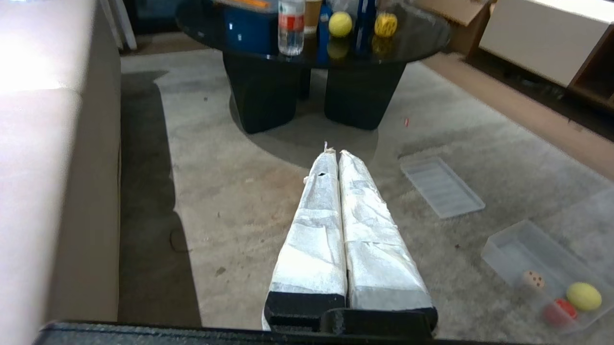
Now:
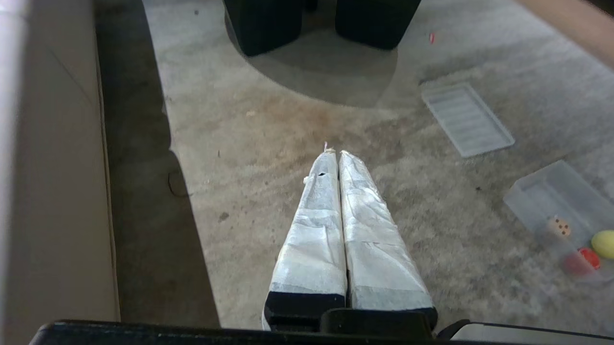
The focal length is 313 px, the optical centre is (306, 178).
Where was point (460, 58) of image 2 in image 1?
[431, 138]
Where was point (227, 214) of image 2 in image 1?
[224, 269]
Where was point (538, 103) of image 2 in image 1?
[502, 174]
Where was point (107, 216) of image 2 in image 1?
[116, 260]
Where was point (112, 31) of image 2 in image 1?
[131, 112]
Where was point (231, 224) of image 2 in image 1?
[228, 278]
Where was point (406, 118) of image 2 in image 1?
[388, 185]
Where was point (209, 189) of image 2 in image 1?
[208, 246]
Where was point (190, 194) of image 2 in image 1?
[189, 250]
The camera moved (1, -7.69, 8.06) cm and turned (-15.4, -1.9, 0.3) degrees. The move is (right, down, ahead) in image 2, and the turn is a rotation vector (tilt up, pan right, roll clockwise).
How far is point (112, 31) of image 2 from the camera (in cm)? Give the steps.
Same point in image 1: (131, 112)
Lens distortion: small
With the camera's turn undone = (131, 112) rotated by (15.4, 1.9, -0.3) degrees = (127, 20)
Disparity in x = 127 - 112 = 15 px
Pixels from centre = 127 - 306 = -179 px
Depth = (focal length × move right - pixels from centre × move ahead) / disparity = (313 × 1 - (-179) × 8.06) / 15 = (313 - (-1442.74)) / 15 = 1755.74 / 15 = 117.0 cm
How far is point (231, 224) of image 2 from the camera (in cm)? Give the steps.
Same point in image 1: (228, 278)
Lens distortion: small
With the camera's turn undone = (228, 278) rotated by (15.4, 1.9, -0.3) degrees = (243, 191)
Disparity in y = 191 - 224 = -33 px
Pixels from centre = 191 - 178 = 13 px
Depth = (focal length × move down - pixels from centre × move ahead) / disparity = (313 × (-7.69) - 13 × 8.06) / (-33) = (-2406.97 - 104.78) / (-33) = -2511.75 / (-33) = 76.1 cm
